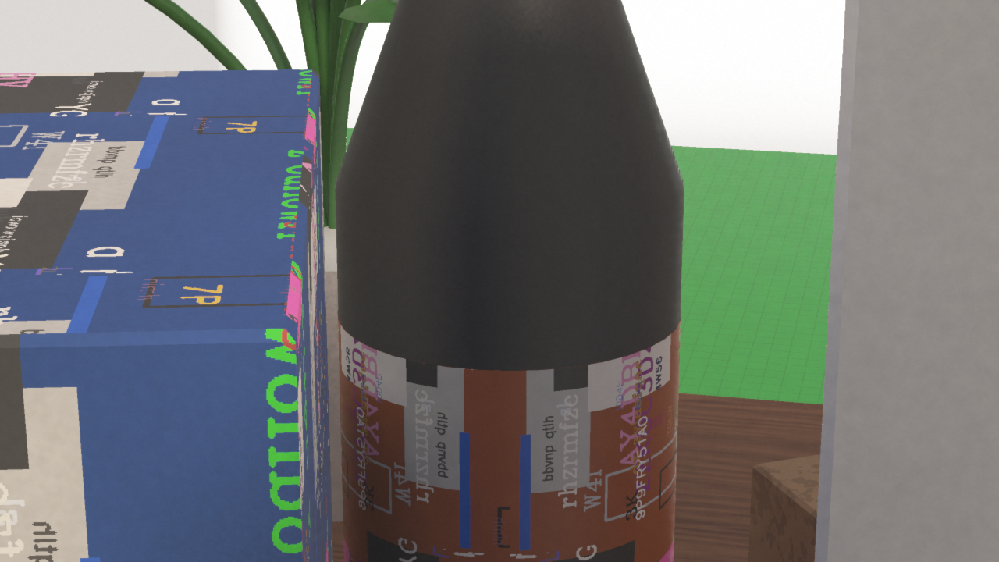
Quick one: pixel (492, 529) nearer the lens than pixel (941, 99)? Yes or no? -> no
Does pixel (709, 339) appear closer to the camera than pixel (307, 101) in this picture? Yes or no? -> no
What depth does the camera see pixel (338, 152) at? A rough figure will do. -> Maybe 53 cm.
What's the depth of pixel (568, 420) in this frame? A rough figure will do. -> Close to 33 cm.
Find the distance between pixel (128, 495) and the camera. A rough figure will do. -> Roughly 15 cm from the viewpoint.
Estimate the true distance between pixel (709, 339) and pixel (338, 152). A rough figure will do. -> Best guess: 297 cm.
